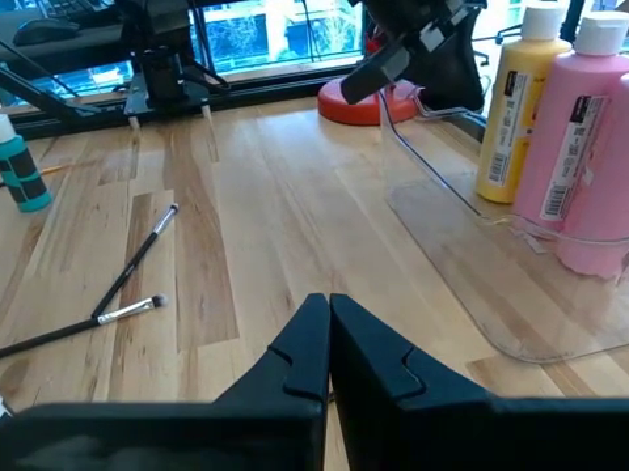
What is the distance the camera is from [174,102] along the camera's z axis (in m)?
0.618

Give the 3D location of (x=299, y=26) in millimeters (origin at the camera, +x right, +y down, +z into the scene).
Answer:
(-120, -1617, 3278)

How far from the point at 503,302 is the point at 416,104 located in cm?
34.8

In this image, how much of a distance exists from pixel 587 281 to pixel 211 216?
1.059ft

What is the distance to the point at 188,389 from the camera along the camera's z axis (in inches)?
10.31

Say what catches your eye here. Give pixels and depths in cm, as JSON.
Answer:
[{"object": "yellow bottle", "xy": [522, 107], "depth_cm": 35.0}]

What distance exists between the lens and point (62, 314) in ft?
1.037

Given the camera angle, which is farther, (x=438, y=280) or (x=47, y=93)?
(x=47, y=93)

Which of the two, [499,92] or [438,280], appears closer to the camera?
[438,280]

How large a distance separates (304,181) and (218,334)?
0.716 feet

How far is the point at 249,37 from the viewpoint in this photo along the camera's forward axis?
330.8 centimetres

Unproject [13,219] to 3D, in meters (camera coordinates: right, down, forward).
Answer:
(-0.317, -0.017, 0.429)

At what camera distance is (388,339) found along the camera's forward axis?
0.253 feet

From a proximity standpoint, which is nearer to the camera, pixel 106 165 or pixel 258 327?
pixel 258 327

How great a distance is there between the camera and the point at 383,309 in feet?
1.017

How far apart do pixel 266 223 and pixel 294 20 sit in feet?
10.795

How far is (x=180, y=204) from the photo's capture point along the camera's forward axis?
43.6cm

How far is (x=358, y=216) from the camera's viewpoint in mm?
406
